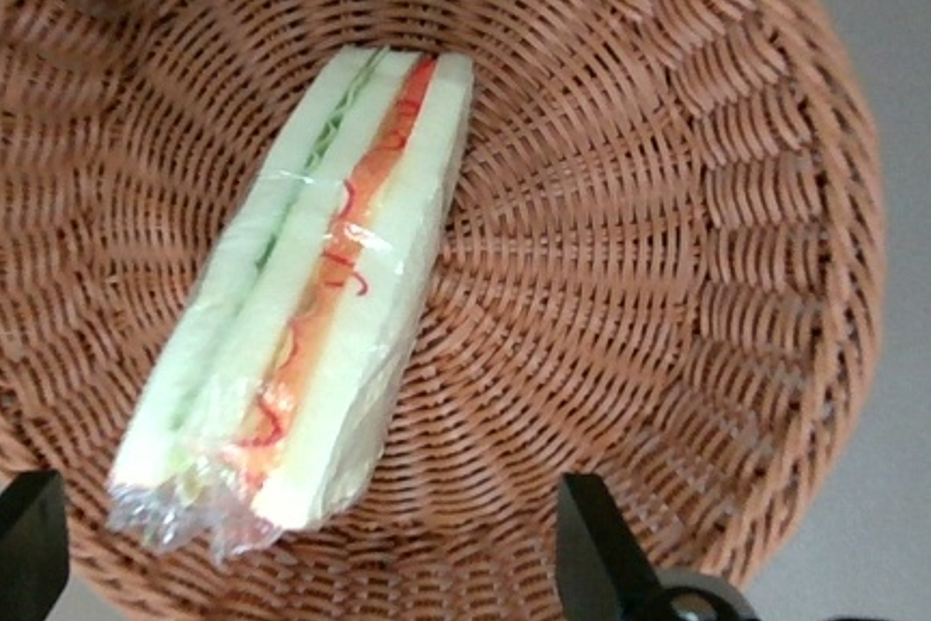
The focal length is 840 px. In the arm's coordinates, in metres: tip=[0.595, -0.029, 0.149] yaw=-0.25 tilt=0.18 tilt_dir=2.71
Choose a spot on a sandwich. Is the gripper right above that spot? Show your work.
Sandwich: at (302, 305)
Spot straight below the gripper: (361, 404)
Error right in the picture ≈ -0.016 m
Error up in the picture ≈ 0.024 m
Picture right, in the arm's axes = (cos(yaw), sin(yaw)) = (cos(-0.25), sin(-0.25)) = (0.969, -0.247)
Picture up, in the arm's axes = (-sin(yaw), cos(yaw)) = (0.247, 0.969)
Move = error right × picture right + error up × picture up = -0.016 × (0.969, -0.247) + 0.024 × (0.247, 0.969) = (-0.010, 0.027) m
Target = tip + move = (0.595, -0.029) + (-0.010, 0.027) = (0.585, -0.002) m
Length of the move = √((-0.010)² + 0.027²) = 0.029 m
Lined up (within 0.02 m)? 0.029 ≥ 0.02, so no
